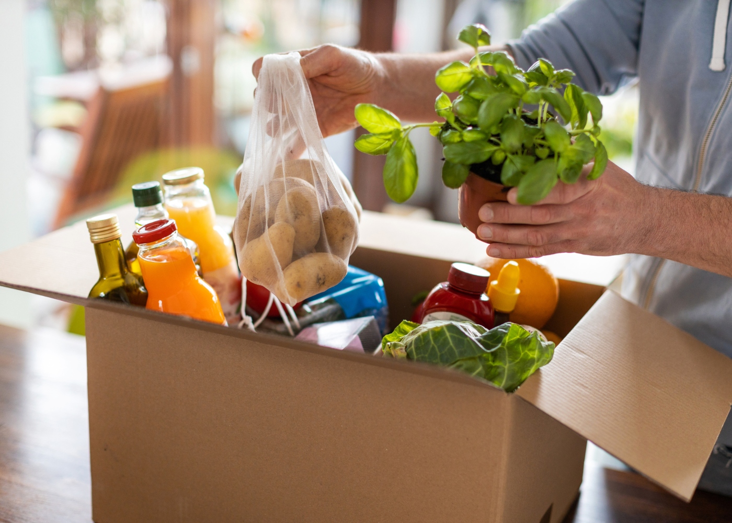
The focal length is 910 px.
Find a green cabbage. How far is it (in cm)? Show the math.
Location: (472, 349)
Edge pixels: (384, 338), (551, 358)
Apparent size = √((551 − 384)² + (358 − 338)²) = 168 px
Physical size ≈ 16.4 cm
Distance = focal length × physical size / apparent size = 910 × 16.4 / 168 = 88.8 cm
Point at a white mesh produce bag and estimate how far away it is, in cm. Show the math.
Location: (290, 191)
Edge pixels: (279, 55), (301, 299)
Apparent size = √((301 − 279)² + (299 − 55)²) = 245 px
Physical size ≈ 27.7 cm
Distance = focal length × physical size / apparent size = 910 × 27.7 / 245 = 102.9 cm
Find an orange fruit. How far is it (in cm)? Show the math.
Location: (530, 291)
Edge pixels: (496, 258), (550, 316)
Apparent size = √((550 − 496)² + (316 − 258)²) = 79 px
Physical size ≈ 10.0 cm
Distance = focal length × physical size / apparent size = 910 × 10.0 / 79 = 115.2 cm
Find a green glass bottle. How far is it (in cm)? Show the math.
Location: (113, 263)
Edge pixels: (97, 216), (126, 303)
Apparent size = √((126 − 97)² + (303 − 216)²) = 92 px
Physical size ≈ 10.1 cm
Distance = focal length × physical size / apparent size = 910 × 10.1 / 92 = 99.9 cm
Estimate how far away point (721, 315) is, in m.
1.13
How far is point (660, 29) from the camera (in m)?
1.26
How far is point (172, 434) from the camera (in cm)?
95.9
